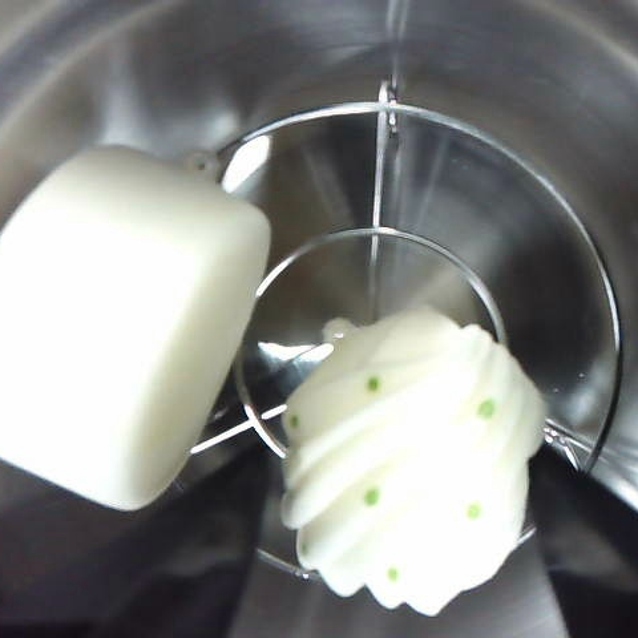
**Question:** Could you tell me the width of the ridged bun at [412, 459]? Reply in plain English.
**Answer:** Around 4.5 cm, I'd say.

